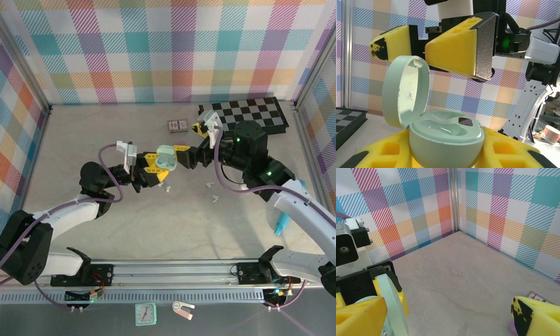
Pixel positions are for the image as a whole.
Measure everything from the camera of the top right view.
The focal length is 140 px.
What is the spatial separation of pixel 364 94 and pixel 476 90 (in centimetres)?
62.2

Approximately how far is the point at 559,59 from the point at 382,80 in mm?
761

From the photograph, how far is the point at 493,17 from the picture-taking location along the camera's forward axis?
11.2 cm

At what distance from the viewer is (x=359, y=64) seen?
0.738 m

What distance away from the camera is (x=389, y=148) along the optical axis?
0.224 feet

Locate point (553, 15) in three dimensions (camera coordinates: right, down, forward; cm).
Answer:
(52.2, -33.3, 65.9)

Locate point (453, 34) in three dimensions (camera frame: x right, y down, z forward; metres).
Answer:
(0.005, -0.035, 0.096)

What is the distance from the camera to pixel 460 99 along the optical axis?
751 millimetres

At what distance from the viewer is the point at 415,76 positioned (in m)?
0.102

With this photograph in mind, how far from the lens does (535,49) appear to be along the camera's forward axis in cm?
32.2

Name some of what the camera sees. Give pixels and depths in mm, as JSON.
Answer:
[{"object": "charging case", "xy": [444, 139], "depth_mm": 59}]

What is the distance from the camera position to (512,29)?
238mm

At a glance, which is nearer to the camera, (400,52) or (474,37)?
(474,37)

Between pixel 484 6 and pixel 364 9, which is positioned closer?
pixel 484 6

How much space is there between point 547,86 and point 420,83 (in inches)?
16.91

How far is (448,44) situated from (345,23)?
803 millimetres

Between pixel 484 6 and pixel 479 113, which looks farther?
pixel 479 113

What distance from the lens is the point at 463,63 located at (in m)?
0.099
